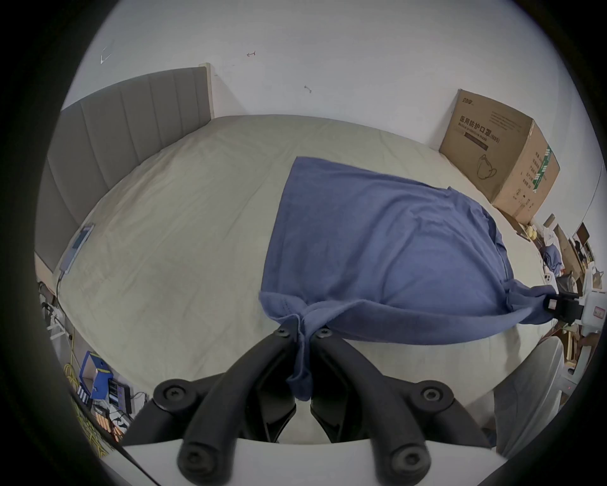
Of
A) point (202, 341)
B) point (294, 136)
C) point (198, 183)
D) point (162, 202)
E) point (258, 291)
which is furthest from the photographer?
point (294, 136)

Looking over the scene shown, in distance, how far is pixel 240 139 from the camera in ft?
1.756

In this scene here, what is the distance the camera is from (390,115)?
808 mm

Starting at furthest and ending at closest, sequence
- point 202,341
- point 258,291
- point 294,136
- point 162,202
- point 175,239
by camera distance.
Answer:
point 294,136 > point 162,202 > point 175,239 > point 258,291 > point 202,341

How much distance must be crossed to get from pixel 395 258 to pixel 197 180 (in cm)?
42.8

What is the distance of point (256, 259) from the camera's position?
0.764 ft

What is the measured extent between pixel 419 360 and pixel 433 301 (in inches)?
3.31

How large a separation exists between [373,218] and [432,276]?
0.451 feet

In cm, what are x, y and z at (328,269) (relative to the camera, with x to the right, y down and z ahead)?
(3.3, 3.3, 22.9)

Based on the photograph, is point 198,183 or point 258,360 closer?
point 258,360

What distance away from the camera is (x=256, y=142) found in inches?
19.93

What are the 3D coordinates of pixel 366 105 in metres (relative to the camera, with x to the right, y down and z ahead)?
(0.363, -0.794, 0.789)

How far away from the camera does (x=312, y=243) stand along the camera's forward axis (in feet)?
0.839

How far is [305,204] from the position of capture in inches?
12.31

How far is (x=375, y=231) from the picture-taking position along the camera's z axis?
0.901ft

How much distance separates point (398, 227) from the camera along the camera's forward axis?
28.4cm

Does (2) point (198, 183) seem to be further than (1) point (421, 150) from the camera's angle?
No

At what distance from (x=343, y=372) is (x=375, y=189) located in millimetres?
371

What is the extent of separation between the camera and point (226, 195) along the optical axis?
31.6cm

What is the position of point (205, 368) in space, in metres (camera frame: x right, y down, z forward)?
(-0.102, 0.129, 0.137)

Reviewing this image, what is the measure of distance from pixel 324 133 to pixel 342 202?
18.61 inches

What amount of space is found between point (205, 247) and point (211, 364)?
0.520 feet

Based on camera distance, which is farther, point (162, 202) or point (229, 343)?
point (162, 202)
